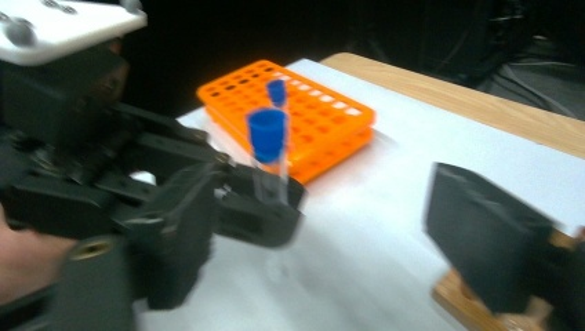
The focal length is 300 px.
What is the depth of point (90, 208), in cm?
11.4
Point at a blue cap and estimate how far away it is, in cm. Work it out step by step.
Position in the image: (266, 126)
Edge pixels: (266, 108), (266, 162)
Span in the image = 162 - 108 = 54 px
True span ≈ 2.3 cm
Distance = focal length × true span / span in the image = 300 × 2.3 / 54 = 12.8 cm
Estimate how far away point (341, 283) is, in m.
0.236
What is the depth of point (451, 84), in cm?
45.7
